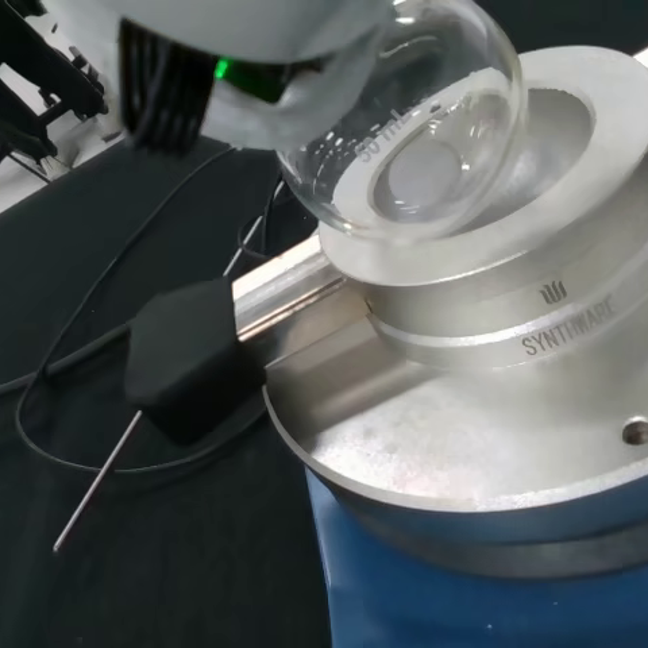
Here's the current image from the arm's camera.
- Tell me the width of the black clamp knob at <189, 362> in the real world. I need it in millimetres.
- 31 mm
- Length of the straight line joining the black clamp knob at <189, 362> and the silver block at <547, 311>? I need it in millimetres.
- 81 mm
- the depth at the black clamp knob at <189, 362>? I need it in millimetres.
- 193 mm
